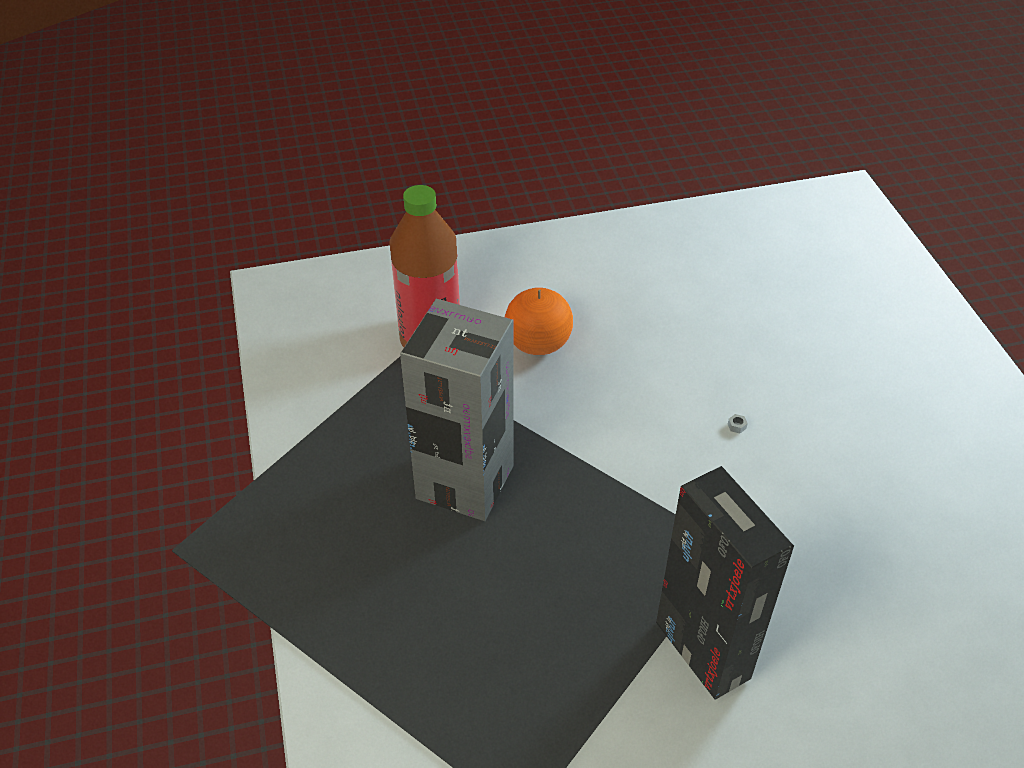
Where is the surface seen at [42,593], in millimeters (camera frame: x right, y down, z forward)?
(-769, 343, 1814)

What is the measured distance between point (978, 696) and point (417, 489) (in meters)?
0.497

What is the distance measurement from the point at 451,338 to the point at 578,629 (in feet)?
0.869

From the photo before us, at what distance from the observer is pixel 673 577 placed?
0.859m

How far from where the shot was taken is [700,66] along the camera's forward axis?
290.4cm

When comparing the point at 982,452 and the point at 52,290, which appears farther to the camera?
the point at 52,290

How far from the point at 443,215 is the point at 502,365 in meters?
1.623

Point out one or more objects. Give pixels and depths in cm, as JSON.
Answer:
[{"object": "nut", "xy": [737, 420], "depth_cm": 107.7}]

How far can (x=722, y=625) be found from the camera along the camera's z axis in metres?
0.814

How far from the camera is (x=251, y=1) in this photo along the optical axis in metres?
3.141

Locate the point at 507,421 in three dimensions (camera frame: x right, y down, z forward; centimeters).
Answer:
(-0.4, 3.3, 97.3)

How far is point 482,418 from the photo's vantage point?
2.934 feet

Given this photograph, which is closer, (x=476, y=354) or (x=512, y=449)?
(x=476, y=354)

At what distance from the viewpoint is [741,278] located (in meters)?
1.223

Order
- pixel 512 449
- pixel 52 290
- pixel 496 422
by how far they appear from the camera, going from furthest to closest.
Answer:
pixel 52 290 → pixel 512 449 → pixel 496 422

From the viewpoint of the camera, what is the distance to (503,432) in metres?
0.970

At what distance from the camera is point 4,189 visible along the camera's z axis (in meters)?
2.550

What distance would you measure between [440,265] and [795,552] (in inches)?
16.51
